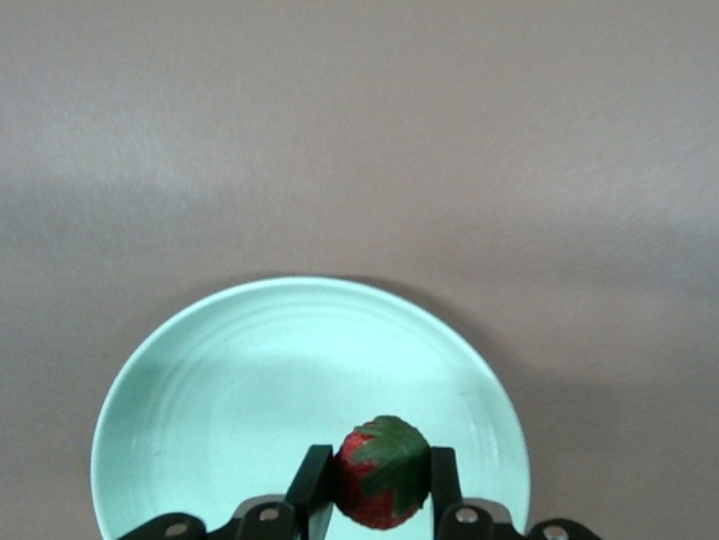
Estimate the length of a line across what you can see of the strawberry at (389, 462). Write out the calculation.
Actual span: about 3.2 cm
Edge pixels: (353, 521), (412, 426)
Span in pixels = sqrt((412 - 353)^2 + (521 - 426)^2) = 112 px
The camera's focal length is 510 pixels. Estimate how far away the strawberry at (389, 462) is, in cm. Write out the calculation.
Depth = focal length * actual span / span in pixels = 510 * 3.2 / 112 = 14.6 cm
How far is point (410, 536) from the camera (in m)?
0.26
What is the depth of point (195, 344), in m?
0.23
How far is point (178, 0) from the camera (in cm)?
21.7
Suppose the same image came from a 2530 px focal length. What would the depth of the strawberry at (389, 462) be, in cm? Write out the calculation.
Depth = focal length * actual span / span in pixels = 2530 * 3.2 / 112 = 72.3 cm
